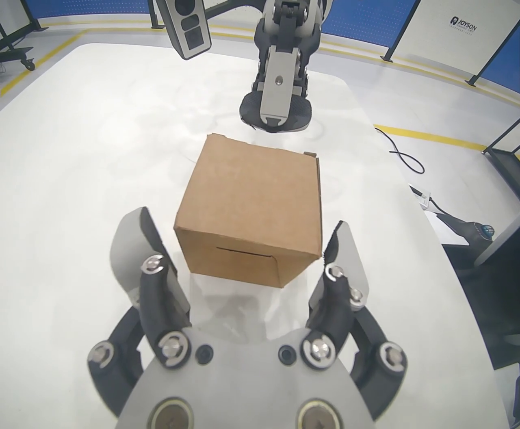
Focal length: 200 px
Operator: gripper aperture needed for the carton? Give it in meters.
Robot: 0.077 m
Operator: Out of the carton and the table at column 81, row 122, which is closer in?
Robot: The carton
Operator: How far apart, point to point, are the table and the carton at column 252, row 202? Give it in meters.
Robot: 0.290 m
